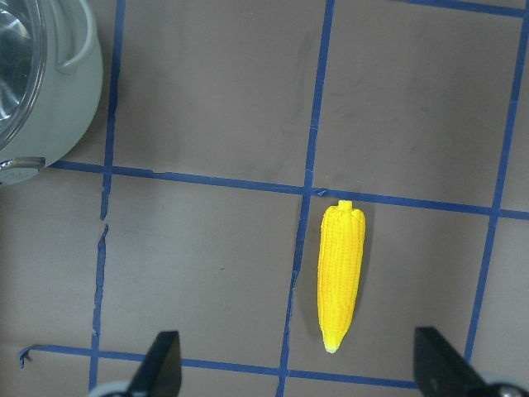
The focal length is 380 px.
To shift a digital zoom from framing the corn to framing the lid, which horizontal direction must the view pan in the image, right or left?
Left.

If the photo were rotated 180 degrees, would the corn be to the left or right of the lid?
Left.

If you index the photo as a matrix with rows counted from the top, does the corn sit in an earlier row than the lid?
No.

